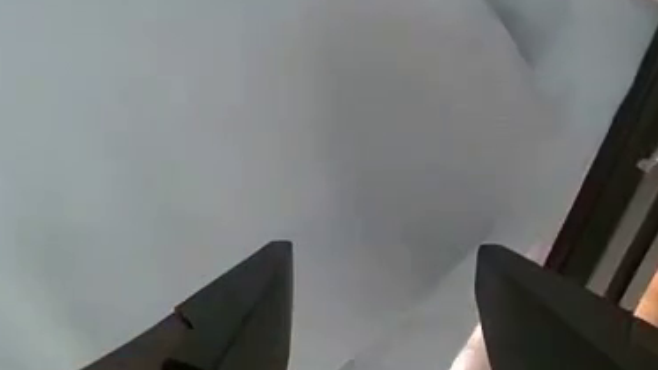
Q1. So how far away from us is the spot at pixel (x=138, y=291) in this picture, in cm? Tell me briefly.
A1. That's 16.5cm.

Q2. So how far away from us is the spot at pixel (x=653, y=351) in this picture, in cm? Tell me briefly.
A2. That's 6.7cm.

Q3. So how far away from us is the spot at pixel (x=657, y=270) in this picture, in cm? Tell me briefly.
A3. That's 16.5cm.

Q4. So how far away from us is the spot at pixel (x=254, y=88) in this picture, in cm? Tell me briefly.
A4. That's 14.4cm.

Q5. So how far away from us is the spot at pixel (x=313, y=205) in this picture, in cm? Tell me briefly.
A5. That's 16.1cm.

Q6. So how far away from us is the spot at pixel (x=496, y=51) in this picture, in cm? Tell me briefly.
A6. That's 15.0cm.

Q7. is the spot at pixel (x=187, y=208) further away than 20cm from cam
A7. Nope

